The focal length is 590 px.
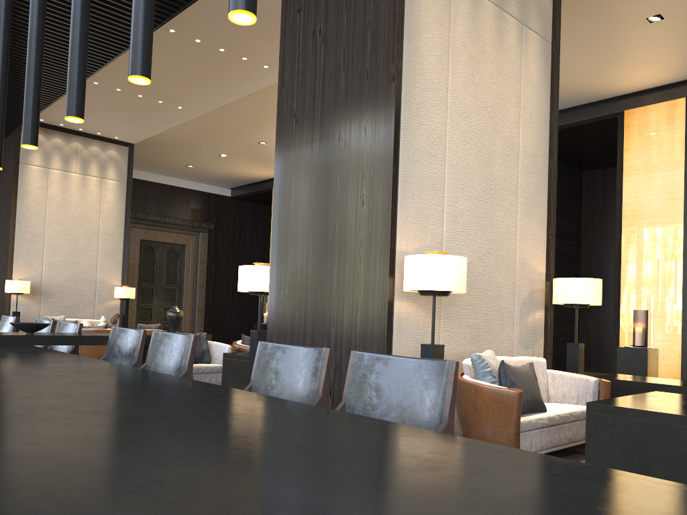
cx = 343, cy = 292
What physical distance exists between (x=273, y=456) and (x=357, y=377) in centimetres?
107

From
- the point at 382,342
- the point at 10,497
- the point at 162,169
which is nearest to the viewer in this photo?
the point at 10,497

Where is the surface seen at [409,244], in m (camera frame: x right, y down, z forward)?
(0.43, -0.32, 3.88)

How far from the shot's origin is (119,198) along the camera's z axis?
11600 millimetres

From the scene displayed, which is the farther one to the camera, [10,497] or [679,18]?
[679,18]

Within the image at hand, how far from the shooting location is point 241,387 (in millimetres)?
5765

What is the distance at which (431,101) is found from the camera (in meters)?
4.04

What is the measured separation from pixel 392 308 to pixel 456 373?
6.49ft

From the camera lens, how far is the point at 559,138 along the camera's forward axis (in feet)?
33.4

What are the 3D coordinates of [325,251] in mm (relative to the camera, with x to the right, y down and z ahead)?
(-125, -286, 4160)

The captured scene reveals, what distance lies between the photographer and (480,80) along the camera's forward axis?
14.5 ft

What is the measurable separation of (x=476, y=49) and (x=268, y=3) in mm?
2818

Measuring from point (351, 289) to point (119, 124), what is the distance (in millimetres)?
8283

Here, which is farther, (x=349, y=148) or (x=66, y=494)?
(x=349, y=148)

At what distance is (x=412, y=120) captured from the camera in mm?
3900

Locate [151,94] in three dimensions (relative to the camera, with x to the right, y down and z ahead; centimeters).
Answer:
(-290, -301, 900)

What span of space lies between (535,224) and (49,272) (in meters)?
8.99

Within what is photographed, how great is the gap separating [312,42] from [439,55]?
3.15 feet

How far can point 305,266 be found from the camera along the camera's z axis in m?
4.31

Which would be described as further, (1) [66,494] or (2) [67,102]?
(2) [67,102]

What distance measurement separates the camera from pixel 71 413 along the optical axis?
136 centimetres

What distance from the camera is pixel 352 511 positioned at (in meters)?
0.75

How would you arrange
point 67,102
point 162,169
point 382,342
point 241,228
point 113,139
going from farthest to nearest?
point 241,228, point 162,169, point 113,139, point 382,342, point 67,102
